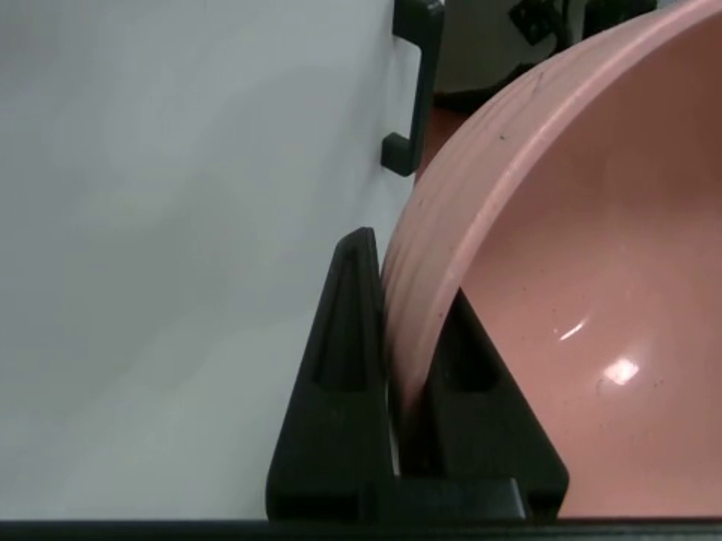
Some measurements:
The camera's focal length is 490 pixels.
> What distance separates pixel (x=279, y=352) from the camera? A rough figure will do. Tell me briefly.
Relative to the camera, pixel (x=279, y=352) sits at a depth of 34 cm.
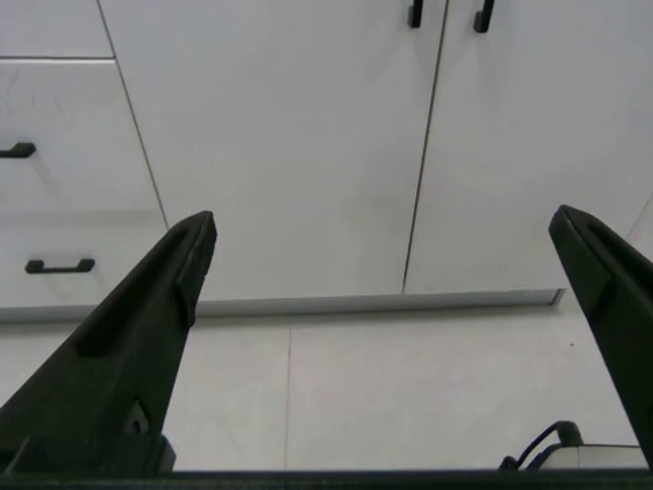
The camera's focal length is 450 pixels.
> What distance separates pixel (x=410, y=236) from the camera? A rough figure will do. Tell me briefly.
Relative to the camera, pixel (x=410, y=236) sits at a depth of 74 cm.
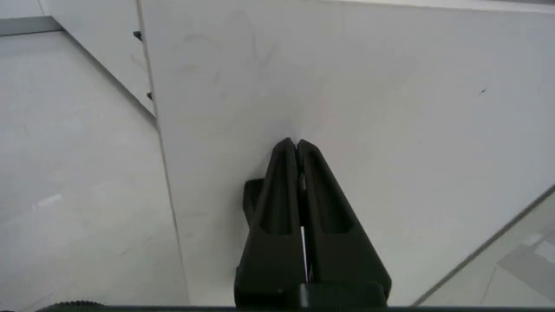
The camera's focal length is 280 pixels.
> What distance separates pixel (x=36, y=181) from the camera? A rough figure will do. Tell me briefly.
Relative to the camera, pixel (x=36, y=181) sits at a depth of 78 cm.
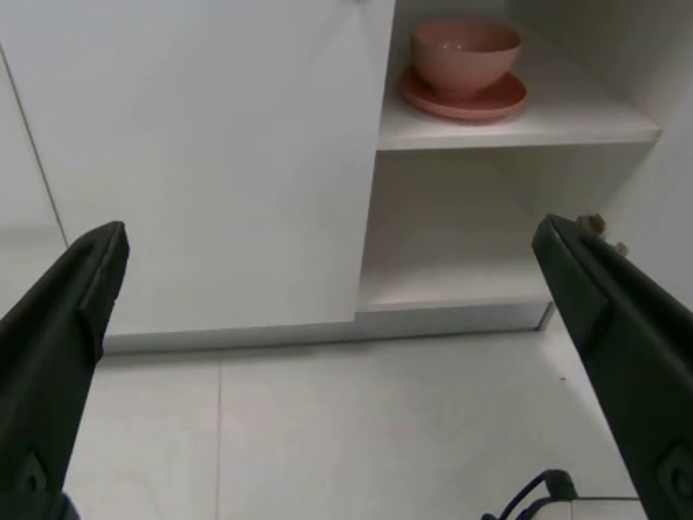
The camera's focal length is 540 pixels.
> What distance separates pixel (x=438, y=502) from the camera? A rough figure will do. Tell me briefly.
Relative to the camera, pixel (x=438, y=502) sits at a depth of 75 cm.
